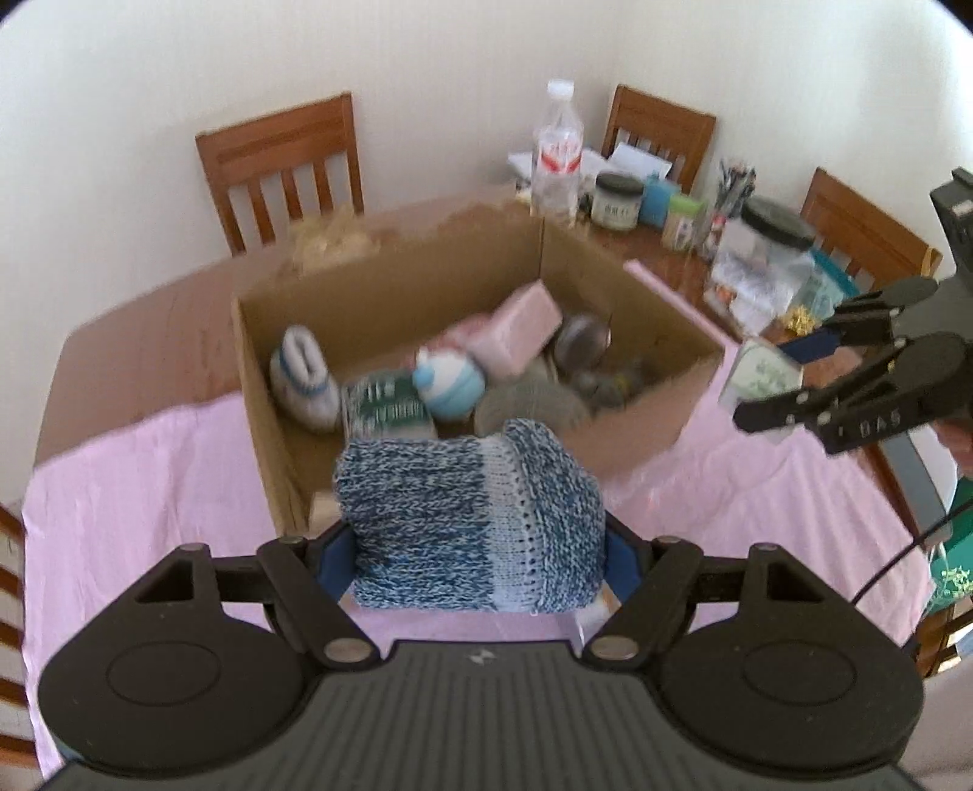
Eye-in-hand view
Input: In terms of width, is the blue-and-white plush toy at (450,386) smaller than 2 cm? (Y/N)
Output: N
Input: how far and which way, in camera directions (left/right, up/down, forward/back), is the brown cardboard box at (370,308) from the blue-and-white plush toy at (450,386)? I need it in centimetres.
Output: left: 7.3, then up: 6.8, then forward: 6.2
